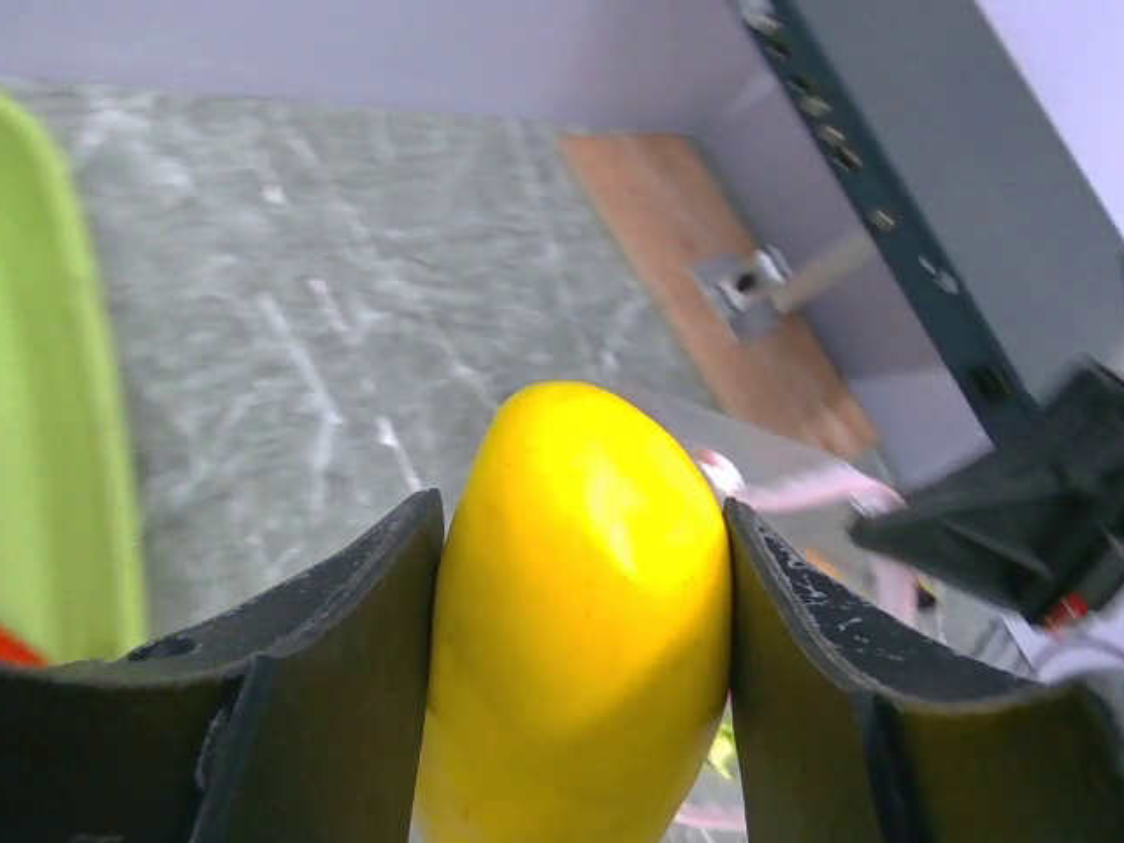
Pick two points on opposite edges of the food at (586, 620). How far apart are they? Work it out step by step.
Physical span ~ 4.7 cm
Opposite edges: (436, 606), (730, 634)
Span in pixels = sqrt((730 - 436)**2 + (634 - 606)**2) = 295 px
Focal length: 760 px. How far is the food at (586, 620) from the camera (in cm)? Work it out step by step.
Depth = focal length * physical span / span in pixels = 760 * 4.7 / 295 = 12.1 cm
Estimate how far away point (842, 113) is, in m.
0.511
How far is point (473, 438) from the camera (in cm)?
54.9
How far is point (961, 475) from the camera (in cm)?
31.4
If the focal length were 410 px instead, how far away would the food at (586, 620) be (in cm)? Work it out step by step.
Depth = focal length * physical span / span in pixels = 410 * 4.7 / 295 = 6.5 cm
